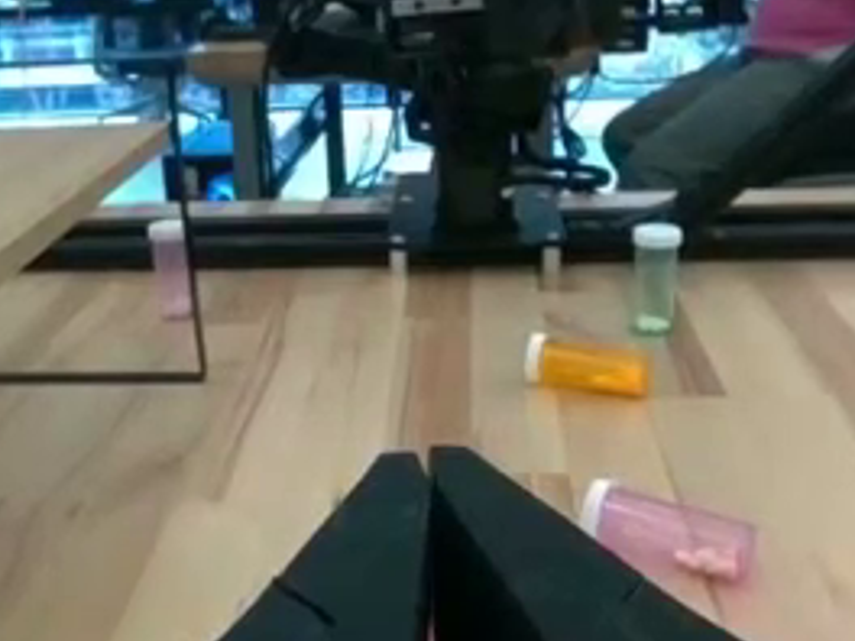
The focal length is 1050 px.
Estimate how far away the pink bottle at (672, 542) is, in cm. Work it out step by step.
Actual size: about 6.4 cm
Edge pixels: (581, 513), (748, 566)
Size in pixels = sqrt((748 - 581)^2 + (566 - 513)^2) = 175 px
Distance = focal length * actual size / size in pixels = 1050 * 6.4 / 175 = 38.4 cm
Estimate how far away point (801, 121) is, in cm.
70.1
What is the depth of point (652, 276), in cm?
61.9
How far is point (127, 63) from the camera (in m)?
3.967
